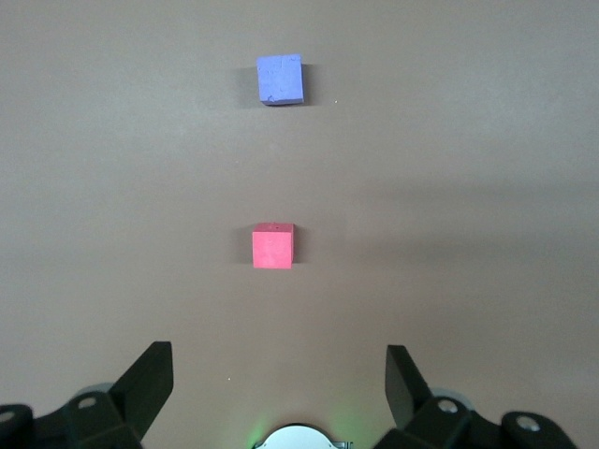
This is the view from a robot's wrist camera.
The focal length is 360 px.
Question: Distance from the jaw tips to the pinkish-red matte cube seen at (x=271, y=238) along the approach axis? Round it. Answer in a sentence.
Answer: It's 39 centimeters.

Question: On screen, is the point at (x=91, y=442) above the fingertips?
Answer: No.

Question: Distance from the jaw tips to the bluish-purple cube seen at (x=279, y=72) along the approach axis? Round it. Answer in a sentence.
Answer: It's 36 centimeters.

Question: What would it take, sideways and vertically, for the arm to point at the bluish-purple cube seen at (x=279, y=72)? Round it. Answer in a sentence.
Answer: The offset is 2 centimeters left and 25 centimeters up.

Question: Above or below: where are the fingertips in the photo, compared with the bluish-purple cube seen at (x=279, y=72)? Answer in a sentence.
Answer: The fingertips appear below the bluish-purple cube seen at (x=279, y=72) in the photo.

